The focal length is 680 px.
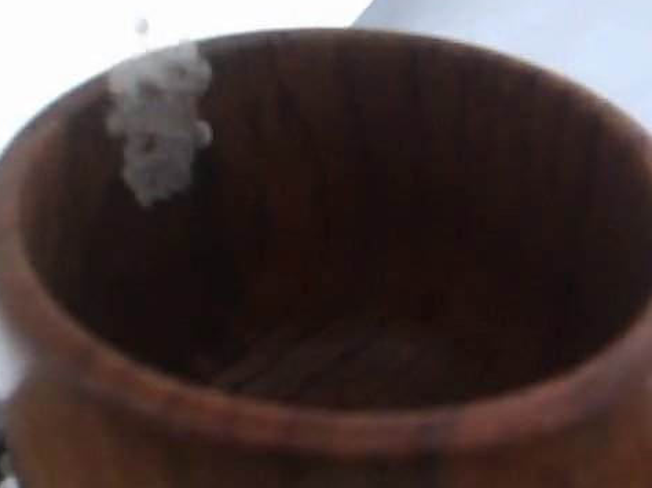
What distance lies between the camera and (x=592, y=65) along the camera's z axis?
42.6 centimetres

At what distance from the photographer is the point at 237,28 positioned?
31.7cm

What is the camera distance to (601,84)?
16.78 inches

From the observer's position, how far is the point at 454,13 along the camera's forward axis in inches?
17.86

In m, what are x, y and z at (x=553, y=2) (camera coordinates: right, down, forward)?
(0.144, -0.153, 0.429)

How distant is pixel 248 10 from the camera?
310 mm

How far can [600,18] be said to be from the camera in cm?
41.9

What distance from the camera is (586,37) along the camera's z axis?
0.424 metres

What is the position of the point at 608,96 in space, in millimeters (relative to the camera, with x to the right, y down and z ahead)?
(177, -92, 426)

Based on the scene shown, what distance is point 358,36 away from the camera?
10.0 centimetres

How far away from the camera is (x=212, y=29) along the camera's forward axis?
0.987ft

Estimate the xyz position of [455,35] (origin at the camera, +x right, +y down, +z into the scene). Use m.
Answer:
(0.088, -0.141, 0.456)
